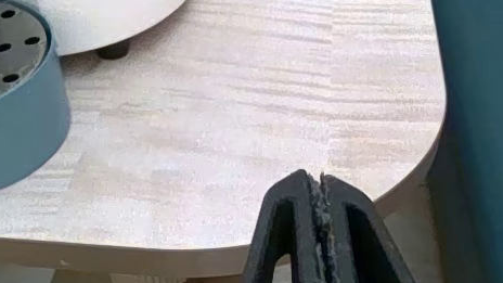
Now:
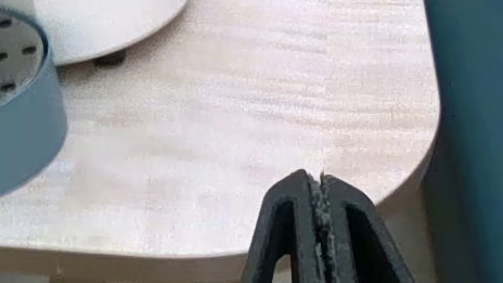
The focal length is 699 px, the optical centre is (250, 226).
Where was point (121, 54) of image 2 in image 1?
[125, 45]
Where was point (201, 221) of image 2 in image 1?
[205, 213]
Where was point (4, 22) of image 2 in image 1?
[7, 12]
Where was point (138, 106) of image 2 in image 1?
[142, 98]
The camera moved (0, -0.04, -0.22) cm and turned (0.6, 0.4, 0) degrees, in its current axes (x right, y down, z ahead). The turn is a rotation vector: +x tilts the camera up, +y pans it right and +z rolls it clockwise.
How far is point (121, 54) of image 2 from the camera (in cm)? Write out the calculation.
Match in image 1: (125, 45)
Lens distortion: small
Without the rotation = (125, 45) rotated by (-0.6, -0.4, 0) degrees = (120, 53)
Disparity in x = 120 − 121 = -1 px, too small to triangulate
Estimated depth ≈ 44.3 cm
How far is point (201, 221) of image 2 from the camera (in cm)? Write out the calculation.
Match in image 1: (205, 213)
Lens distortion: small
Without the rotation = (205, 213) rotated by (-0.6, -0.4, 0) degrees = (200, 220)
Disparity in x = 200 − 201 = -1 px, too small to triangulate
Estimated depth ≈ 34.2 cm
